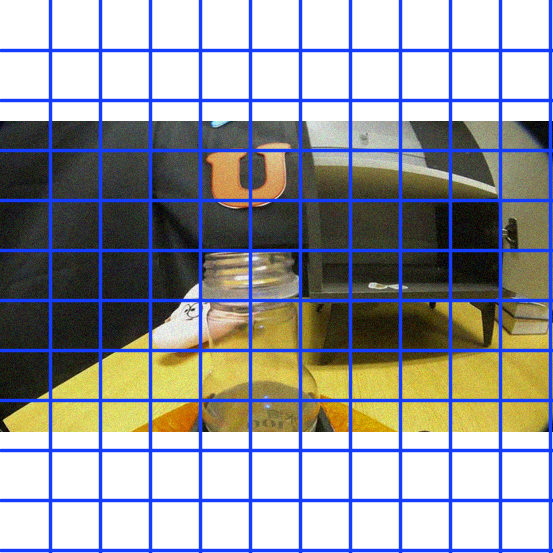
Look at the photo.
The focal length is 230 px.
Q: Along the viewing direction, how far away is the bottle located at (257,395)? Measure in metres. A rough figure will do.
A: 0.08 m.
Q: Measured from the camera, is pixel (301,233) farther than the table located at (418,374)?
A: Yes.
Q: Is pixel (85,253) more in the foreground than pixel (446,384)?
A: No.
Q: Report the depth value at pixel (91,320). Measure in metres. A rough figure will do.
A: 0.51 m.
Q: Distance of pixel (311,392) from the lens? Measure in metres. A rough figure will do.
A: 0.09 m.
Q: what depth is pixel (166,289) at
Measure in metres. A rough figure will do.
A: 0.79 m.
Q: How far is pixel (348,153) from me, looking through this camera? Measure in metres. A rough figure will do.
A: 0.48 m.
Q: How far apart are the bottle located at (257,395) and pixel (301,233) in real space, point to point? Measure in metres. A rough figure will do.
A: 0.63 m.
